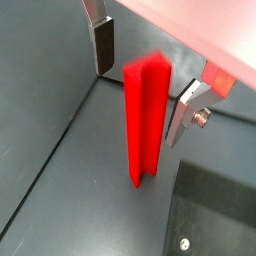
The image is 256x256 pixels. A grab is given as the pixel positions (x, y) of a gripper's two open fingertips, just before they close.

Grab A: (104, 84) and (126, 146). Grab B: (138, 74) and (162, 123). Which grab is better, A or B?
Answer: B

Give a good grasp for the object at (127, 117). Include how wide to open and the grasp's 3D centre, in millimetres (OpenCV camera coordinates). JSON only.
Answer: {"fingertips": [[114, 118], [172, 82]], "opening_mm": 70, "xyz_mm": [20, -22, 156]}

